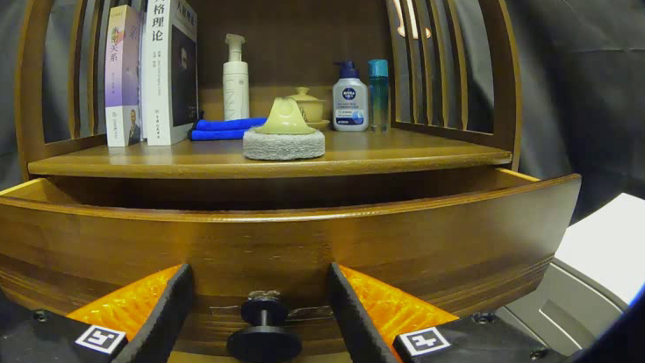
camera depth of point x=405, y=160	249mm
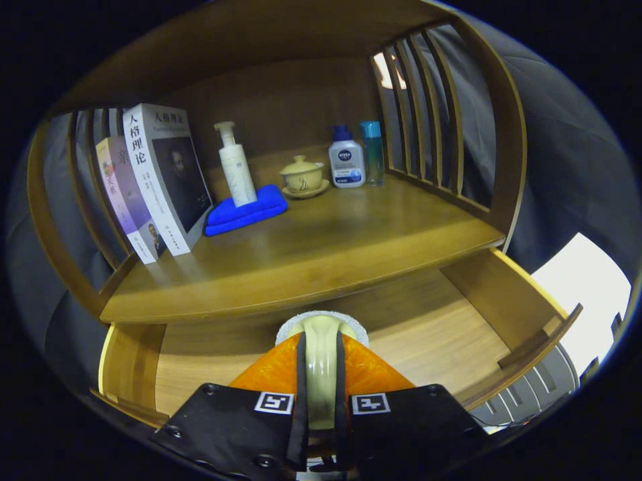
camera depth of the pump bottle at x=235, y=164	334mm
